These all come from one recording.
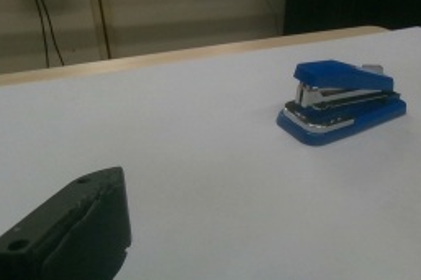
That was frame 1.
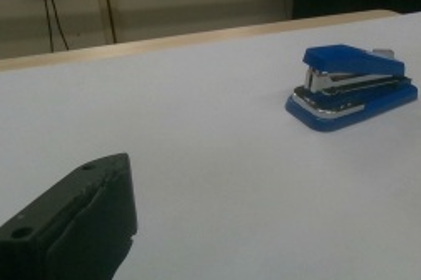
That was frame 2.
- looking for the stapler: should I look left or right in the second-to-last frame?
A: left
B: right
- B
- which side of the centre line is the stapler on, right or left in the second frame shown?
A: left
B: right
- B
